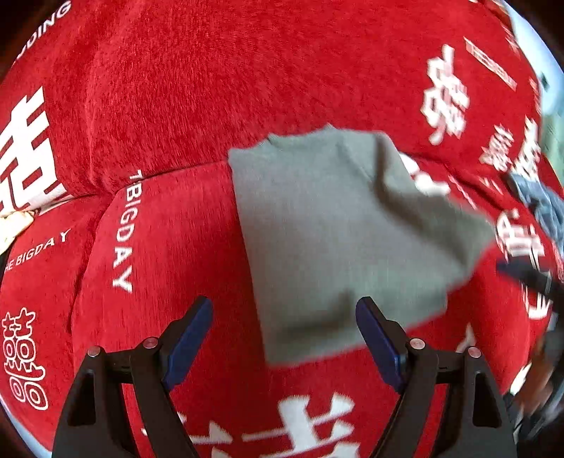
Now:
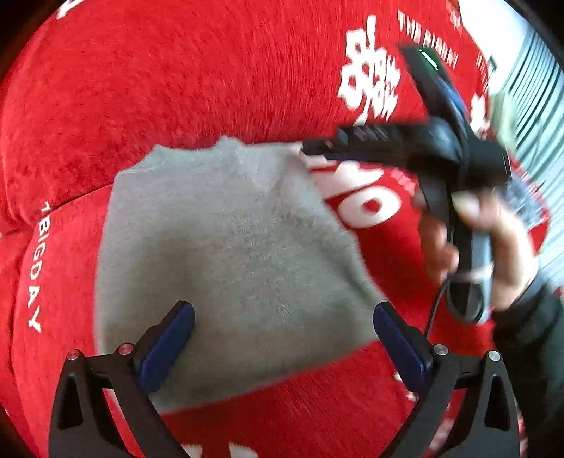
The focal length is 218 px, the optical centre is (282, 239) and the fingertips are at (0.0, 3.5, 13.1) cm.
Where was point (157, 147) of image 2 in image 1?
[271, 136]
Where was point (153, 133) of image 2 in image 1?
[271, 124]
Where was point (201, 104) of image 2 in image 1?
[317, 107]
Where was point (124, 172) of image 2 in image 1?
[236, 154]
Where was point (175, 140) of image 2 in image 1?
[288, 133]
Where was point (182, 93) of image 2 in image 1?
[302, 94]
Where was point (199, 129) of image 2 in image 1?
[312, 128]
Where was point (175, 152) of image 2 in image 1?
[288, 141]
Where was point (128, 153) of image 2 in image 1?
[242, 137]
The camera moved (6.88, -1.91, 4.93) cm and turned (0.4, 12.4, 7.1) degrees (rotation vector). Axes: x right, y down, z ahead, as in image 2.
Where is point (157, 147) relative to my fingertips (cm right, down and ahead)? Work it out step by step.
Match in image 1: (271, 136)
Lens distortion: too large to triangulate
Depth by eye ≈ 23.5 cm
Right of the camera ≈ -16.5 cm
Down from the camera ≈ -12.2 cm
Offset = (right, down, depth) − fingertips = (-16.5, -12.2, 23.5) − (0.0, 3.5, 13.1) = (-16.5, -15.7, 10.4) cm
If I closed now, would that point be between the fingertips? no
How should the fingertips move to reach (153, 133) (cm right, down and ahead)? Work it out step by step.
Match in image 1: (271, 124)
Lens distortion: too large to triangulate
Depth by eye ≈ 21.8 cm
Right of the camera ≈ -16.4 cm
Down from the camera ≈ -13.5 cm
Offset = (right, down, depth) − fingertips = (-16.4, -13.5, 21.8) − (0.0, 3.5, 13.1) = (-16.4, -17.0, 8.7) cm
If I closed now, would that point be between the fingertips? no
